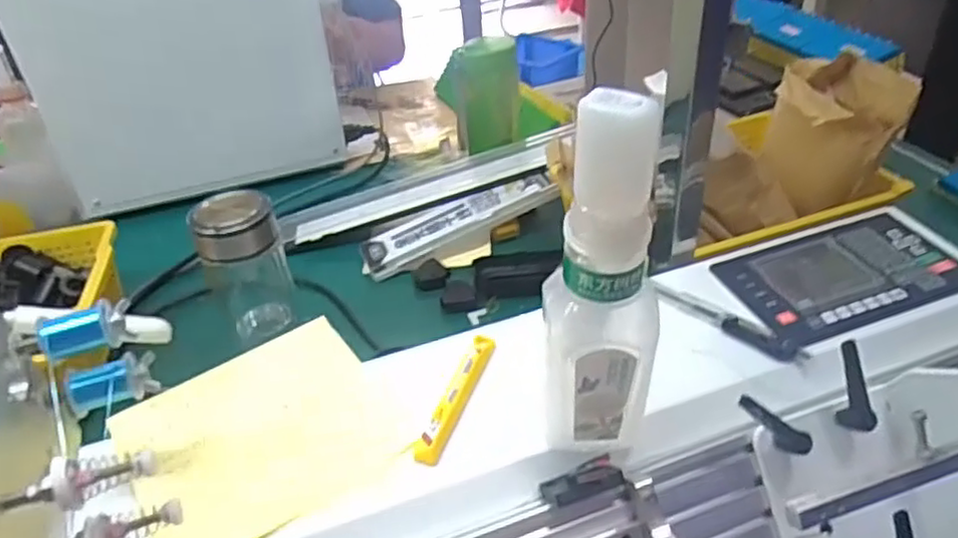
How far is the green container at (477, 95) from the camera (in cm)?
87.3
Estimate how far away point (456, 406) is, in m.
0.43
